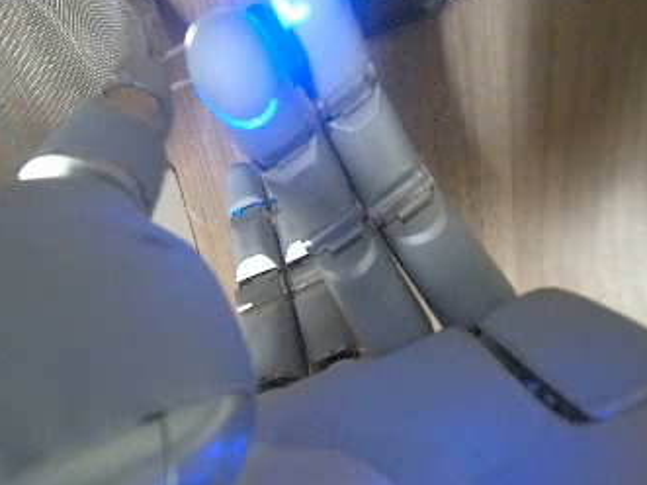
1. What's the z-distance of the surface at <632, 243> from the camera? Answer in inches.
5.8 in
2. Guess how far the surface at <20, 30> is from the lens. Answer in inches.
9.1 in
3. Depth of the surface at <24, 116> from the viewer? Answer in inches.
9.3 in
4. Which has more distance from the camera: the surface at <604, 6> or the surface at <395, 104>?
the surface at <395, 104>
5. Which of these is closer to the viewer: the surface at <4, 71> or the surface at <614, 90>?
the surface at <614, 90>
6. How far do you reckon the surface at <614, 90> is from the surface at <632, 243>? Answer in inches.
1.8 in
